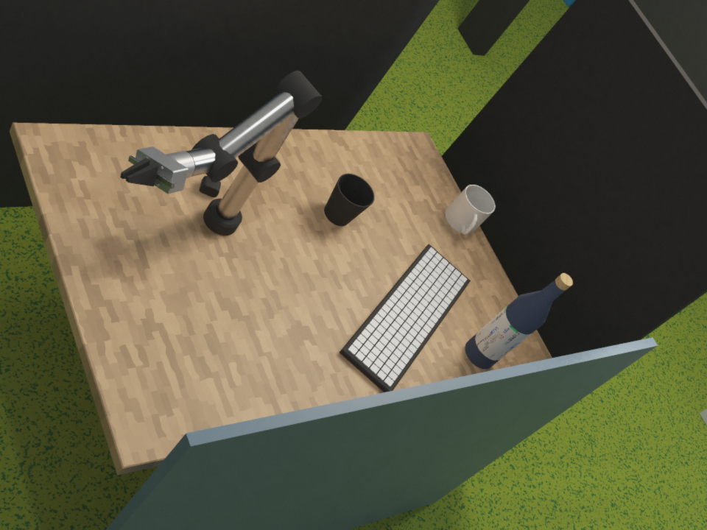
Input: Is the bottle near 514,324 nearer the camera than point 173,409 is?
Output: Nope
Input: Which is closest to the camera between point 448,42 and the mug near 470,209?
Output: The mug near 470,209
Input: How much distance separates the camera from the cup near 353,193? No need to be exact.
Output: 7 feet
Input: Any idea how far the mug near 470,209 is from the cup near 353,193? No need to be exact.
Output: 1 foot
